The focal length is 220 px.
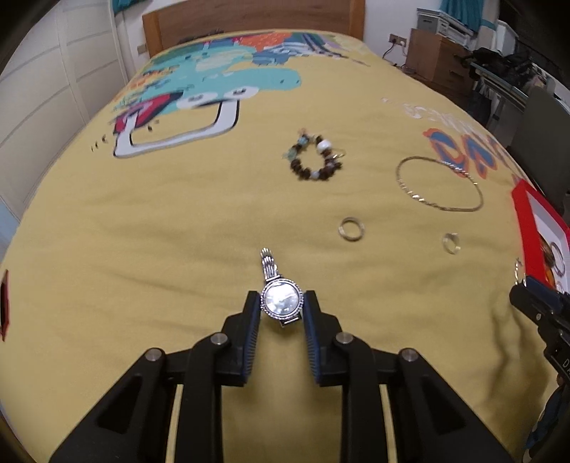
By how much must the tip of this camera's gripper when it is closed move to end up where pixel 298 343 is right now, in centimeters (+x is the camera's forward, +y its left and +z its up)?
(0.1, -1.1, -3.3)

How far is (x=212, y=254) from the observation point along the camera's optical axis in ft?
0.544

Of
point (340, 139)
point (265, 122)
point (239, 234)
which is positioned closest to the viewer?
point (239, 234)

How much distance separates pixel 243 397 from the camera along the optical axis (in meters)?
0.113

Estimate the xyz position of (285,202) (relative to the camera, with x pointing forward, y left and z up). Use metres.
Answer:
(0.189, -0.002, 0.032)

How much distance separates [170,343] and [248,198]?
0.452 ft

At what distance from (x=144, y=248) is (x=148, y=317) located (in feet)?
0.212

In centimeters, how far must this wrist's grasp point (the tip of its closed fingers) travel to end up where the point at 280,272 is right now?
2.8

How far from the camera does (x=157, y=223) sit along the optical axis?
0.602ft

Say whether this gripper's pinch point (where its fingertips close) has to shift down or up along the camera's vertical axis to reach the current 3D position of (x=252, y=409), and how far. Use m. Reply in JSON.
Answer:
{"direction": "down", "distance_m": 0.074}

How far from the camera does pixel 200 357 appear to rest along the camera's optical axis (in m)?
0.063

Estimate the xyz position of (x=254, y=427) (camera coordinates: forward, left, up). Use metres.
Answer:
(0.101, 0.018, -0.120)

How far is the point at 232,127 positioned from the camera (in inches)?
10.40

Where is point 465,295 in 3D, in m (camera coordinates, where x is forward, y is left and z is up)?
(0.135, -0.158, -0.048)

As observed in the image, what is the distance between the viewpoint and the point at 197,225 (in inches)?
7.07

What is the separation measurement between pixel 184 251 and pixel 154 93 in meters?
0.567

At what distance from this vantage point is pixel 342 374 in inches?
2.44

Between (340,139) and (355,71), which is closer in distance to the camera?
(340,139)

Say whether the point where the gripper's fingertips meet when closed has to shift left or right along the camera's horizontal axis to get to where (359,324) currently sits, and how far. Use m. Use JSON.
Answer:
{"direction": "right", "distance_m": 0.053}

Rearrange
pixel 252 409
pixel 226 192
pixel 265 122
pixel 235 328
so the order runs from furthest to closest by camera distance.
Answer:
pixel 265 122 → pixel 226 192 → pixel 252 409 → pixel 235 328

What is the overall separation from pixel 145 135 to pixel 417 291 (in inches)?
16.62

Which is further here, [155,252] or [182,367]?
[155,252]

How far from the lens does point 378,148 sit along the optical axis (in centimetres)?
23.3

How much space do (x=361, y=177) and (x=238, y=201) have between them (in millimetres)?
124

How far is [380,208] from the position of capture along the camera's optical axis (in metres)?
0.184

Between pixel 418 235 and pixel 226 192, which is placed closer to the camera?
pixel 418 235

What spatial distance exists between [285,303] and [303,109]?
0.289 m
